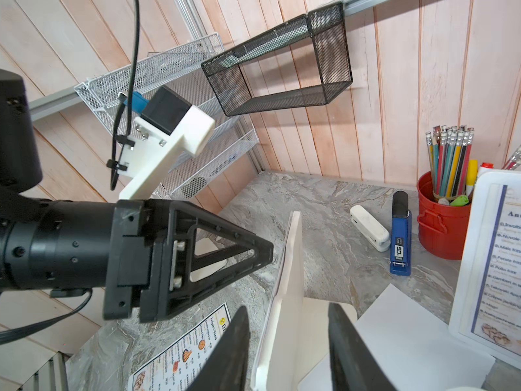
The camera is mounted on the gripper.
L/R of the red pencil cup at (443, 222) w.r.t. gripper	Right
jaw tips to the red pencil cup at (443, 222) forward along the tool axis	224 mm
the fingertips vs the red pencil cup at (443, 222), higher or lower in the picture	Lower
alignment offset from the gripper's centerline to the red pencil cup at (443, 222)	Right by 235 mm, down by 101 mm
